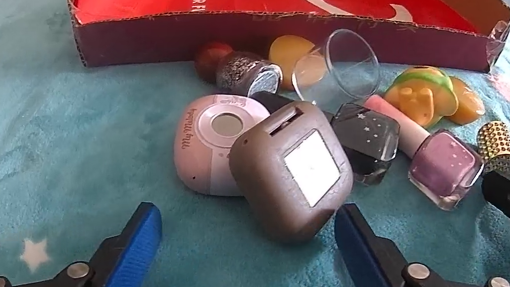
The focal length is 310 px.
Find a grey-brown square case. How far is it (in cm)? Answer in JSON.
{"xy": [291, 172], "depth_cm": 10.8}
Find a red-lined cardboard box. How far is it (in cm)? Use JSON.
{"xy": [438, 46], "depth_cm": 19.9}
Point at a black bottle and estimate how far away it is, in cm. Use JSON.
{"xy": [366, 142], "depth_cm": 13.4}
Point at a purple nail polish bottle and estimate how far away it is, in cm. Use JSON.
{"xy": [446, 167], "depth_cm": 12.5}
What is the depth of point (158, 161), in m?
0.144
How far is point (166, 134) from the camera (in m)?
0.157
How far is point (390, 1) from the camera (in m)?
0.325
